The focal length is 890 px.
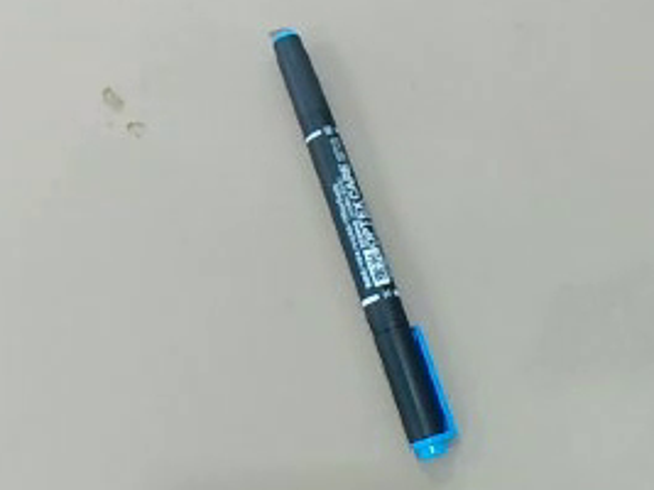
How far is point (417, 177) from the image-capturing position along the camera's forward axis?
0.847 ft

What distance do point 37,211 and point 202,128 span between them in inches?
2.34

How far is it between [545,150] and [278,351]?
97 millimetres

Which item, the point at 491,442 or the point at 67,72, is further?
the point at 67,72

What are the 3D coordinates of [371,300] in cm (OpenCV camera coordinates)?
(1.2, 1.5, 24.2)

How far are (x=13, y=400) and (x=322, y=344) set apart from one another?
0.327 feet

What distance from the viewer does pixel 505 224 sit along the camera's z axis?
251 millimetres

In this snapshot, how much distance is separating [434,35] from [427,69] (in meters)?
0.012

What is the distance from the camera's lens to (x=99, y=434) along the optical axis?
0.842ft

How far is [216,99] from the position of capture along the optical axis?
274 mm

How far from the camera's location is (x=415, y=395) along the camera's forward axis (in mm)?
234

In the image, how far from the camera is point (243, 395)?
25.2cm

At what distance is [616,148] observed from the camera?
251 millimetres

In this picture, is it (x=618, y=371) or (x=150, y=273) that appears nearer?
(x=618, y=371)

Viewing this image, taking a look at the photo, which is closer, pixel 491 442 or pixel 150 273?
pixel 491 442

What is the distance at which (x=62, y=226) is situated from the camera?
0.273 meters

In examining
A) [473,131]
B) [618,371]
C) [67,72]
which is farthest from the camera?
[67,72]

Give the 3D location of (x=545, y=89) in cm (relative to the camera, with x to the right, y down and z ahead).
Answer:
(6.5, -4.7, 25.8)

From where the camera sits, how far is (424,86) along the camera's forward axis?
0.866 feet

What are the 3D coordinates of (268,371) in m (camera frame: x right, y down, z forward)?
(-0.017, 0.036, 0.253)

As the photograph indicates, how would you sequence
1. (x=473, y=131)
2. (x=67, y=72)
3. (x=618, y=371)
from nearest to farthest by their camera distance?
(x=618, y=371) < (x=473, y=131) < (x=67, y=72)

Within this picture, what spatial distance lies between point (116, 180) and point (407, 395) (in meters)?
0.114

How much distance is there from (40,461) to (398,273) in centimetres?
12.3
